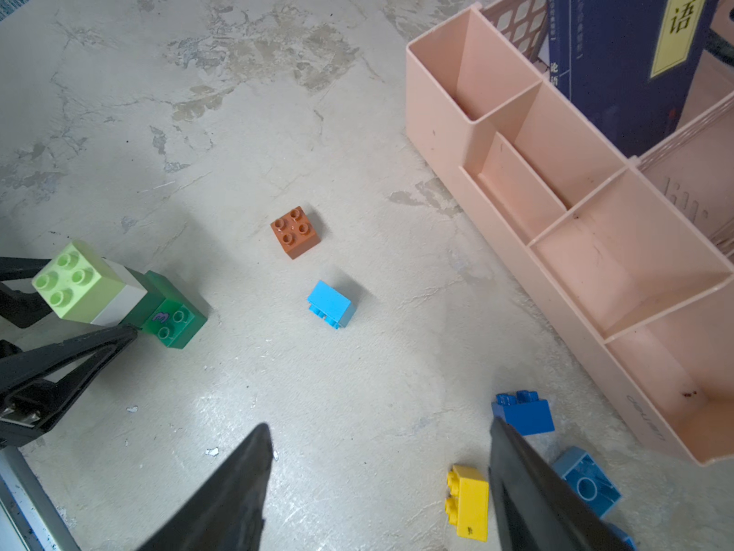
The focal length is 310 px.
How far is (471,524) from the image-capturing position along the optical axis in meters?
0.20

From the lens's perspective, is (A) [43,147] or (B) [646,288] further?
(A) [43,147]

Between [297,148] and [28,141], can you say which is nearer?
[297,148]

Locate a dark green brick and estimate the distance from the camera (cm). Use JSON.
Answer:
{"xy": [174, 317], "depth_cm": 26.4}

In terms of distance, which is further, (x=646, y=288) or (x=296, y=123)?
(x=296, y=123)

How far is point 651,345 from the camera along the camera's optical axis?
0.23 meters

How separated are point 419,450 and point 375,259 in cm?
15.2

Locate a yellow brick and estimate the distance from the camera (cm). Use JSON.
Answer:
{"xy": [469, 501], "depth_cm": 20.2}

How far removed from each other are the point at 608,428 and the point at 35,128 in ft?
2.10

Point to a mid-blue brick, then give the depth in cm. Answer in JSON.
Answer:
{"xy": [586, 481], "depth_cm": 20.7}

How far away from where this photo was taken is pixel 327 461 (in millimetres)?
246

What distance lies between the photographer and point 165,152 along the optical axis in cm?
34.4

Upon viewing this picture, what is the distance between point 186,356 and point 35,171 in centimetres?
27.6

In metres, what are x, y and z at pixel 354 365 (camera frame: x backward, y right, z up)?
(-0.263, -0.010, -0.070)

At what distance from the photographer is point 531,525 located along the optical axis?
7.3cm

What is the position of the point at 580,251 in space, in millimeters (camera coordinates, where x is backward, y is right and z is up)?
(-236, 168, 18)

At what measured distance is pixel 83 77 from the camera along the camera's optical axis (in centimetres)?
38.7

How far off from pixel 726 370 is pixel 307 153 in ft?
1.24

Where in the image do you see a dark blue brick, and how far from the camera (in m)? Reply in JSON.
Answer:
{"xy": [524, 413], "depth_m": 0.212}

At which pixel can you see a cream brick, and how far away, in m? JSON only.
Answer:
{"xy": [122, 299], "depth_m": 0.220}

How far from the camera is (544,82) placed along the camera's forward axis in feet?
0.68

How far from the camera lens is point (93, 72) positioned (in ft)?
1.27
